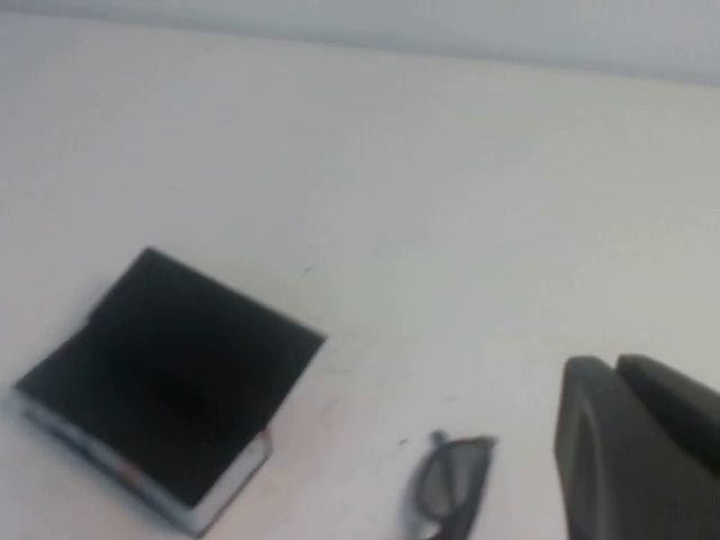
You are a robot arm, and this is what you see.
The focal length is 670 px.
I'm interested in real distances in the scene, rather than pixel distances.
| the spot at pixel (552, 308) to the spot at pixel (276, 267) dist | 228 millimeters |
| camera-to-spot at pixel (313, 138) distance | 689 millimeters |
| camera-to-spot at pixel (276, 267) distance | 569 millimeters |
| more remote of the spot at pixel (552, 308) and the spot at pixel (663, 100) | The spot at pixel (663, 100) |
